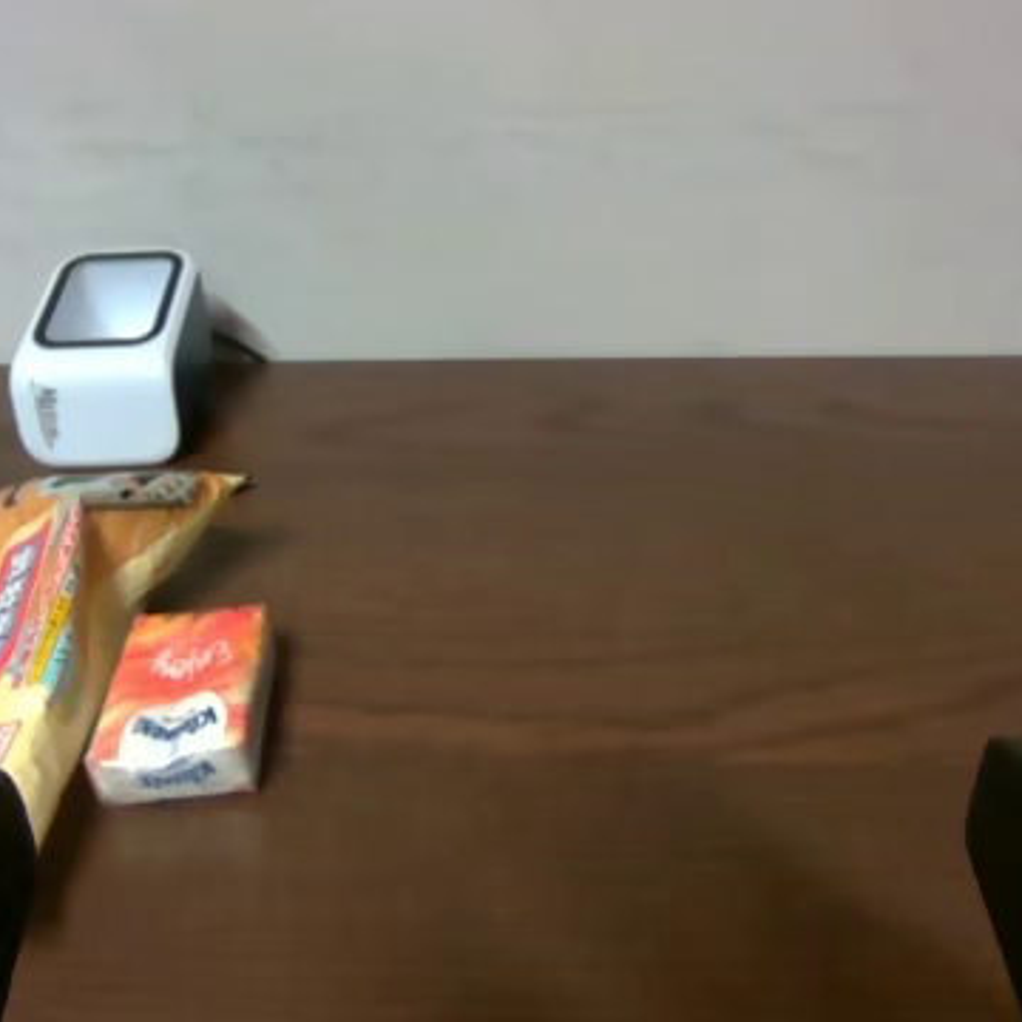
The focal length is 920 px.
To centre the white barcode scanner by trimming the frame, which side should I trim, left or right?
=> right
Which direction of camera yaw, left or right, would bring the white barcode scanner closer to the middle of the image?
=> left
